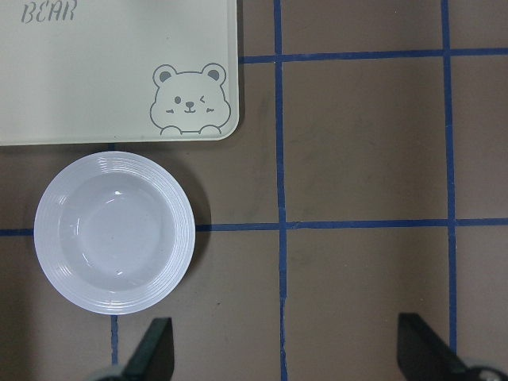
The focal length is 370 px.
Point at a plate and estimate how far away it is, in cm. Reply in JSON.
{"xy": [115, 228], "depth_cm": 52.5}
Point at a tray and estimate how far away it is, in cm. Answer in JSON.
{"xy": [96, 71], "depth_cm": 52.6}
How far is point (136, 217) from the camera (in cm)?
52.4
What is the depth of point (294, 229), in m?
0.522
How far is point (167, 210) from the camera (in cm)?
50.8
